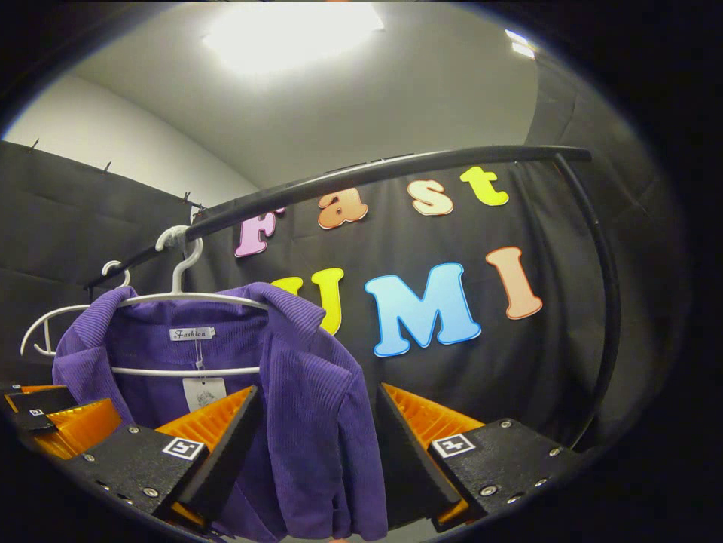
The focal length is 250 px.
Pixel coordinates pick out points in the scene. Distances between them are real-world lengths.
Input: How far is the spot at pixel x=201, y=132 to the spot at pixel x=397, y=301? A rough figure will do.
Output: 2.46 m.
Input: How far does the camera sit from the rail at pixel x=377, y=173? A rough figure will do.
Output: 0.18 m.
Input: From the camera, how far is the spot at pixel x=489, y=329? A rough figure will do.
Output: 0.69 m.
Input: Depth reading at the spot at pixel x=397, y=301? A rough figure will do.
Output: 0.81 m.
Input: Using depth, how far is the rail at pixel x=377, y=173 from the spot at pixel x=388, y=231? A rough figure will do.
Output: 0.79 m.
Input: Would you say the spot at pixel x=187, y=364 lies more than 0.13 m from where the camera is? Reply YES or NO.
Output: YES.
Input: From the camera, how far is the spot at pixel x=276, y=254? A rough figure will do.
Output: 1.02 m.
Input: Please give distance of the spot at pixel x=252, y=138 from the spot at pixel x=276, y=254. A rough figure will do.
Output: 1.83 m.
